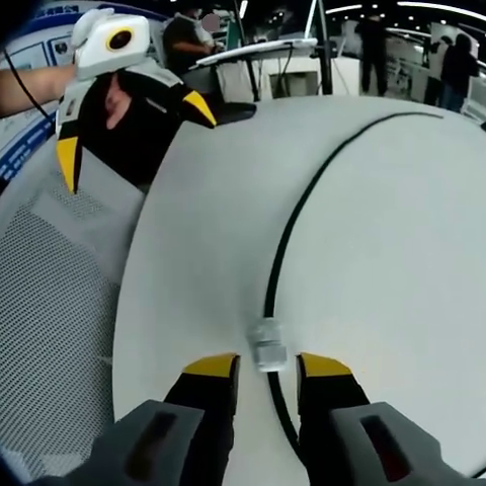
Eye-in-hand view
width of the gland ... 0.02 meters.
